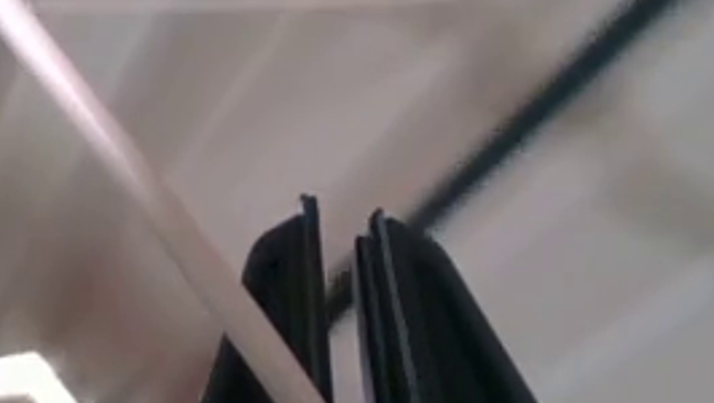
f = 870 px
How far is the point at column 213, row 205 away from the point at column 669, row 202 (centimeters)? Round it. Answer in JSON.

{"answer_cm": 44}

i need the depth for the point at column 213, row 205
In centimeters, please. Round it. Answer in JSON.

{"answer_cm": 89}

Which has the larger depth value, the point at column 52, row 267 or the point at column 691, row 149? Answer in JSON.

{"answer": "point at column 52, row 267"}

